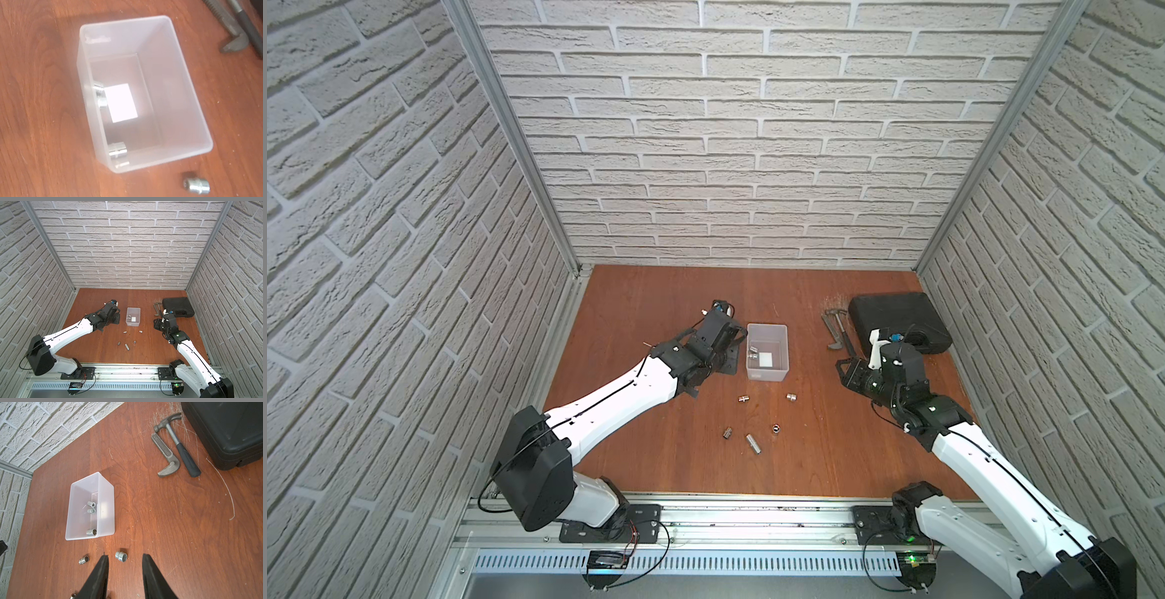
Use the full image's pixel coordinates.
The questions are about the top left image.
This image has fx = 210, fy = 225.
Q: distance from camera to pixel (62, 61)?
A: 0.280 metres
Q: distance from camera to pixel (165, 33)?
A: 0.273 metres
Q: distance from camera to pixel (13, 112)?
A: 0.239 metres
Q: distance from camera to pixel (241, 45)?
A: 0.389 metres
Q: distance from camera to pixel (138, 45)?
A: 0.308 metres
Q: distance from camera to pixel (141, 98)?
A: 0.312 metres
